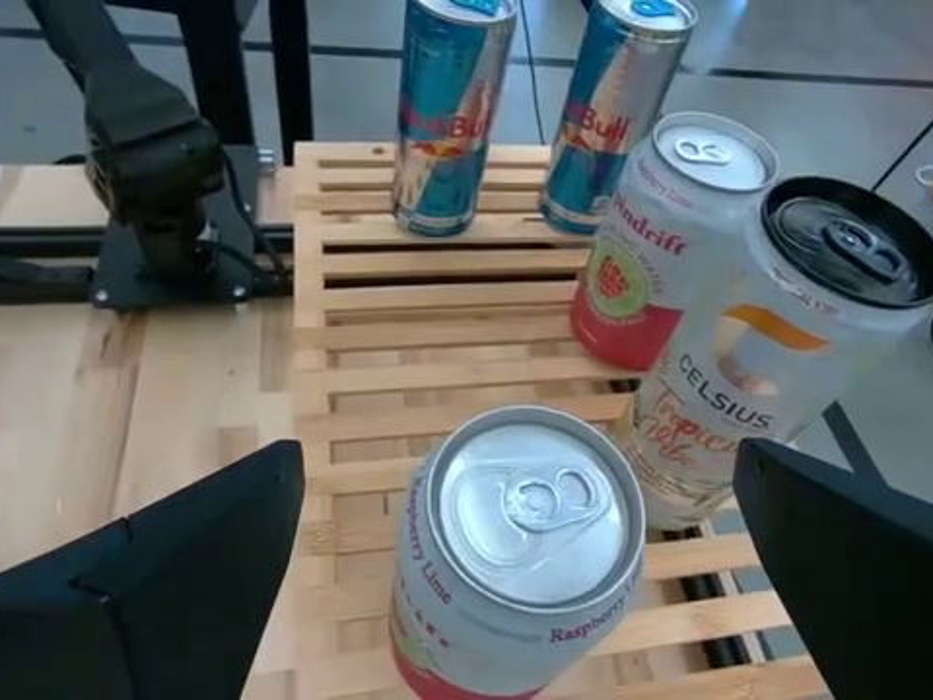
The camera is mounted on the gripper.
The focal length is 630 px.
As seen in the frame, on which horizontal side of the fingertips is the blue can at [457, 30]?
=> Left.
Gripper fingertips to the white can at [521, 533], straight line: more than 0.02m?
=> Yes.
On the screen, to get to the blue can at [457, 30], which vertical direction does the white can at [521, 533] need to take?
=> Up.
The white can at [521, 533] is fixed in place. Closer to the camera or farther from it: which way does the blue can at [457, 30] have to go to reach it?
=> Closer.
